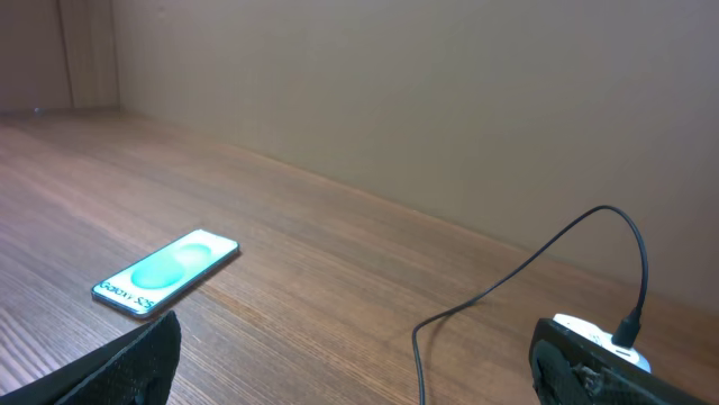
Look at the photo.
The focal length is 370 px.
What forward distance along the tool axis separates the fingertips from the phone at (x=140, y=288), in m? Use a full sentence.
For the fingertips to be even with the phone at (x=140, y=288), the arm must advance 0.21 m.
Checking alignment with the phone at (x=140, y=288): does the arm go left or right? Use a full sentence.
The side of the gripper that the phone at (x=140, y=288) is on is the left.
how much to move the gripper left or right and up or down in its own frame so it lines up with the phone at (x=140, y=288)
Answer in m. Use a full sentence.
It's 0.21 m left and 0.15 m down in the gripper's frame.
